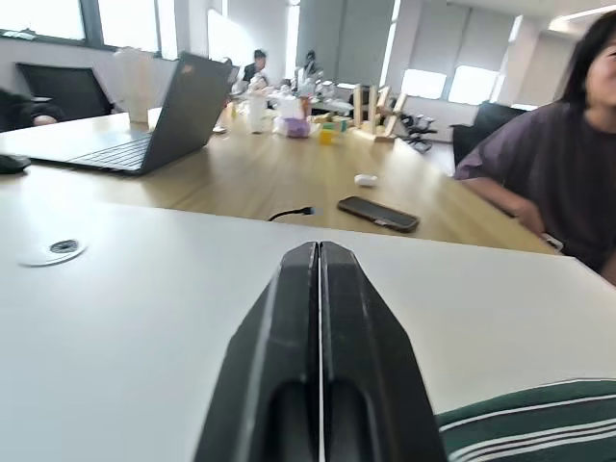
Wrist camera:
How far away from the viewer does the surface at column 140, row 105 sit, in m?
It's 0.984 m away.
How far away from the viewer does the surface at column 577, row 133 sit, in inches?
The camera is 31.2 in from the surface at column 577, row 133.
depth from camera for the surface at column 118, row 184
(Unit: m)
About 0.476 m.
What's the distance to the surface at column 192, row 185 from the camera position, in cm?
The surface at column 192, row 185 sits about 52.0 cm away.
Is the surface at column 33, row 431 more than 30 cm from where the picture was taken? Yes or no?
no
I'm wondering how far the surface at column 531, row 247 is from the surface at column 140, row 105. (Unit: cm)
Just about 116.8 cm.
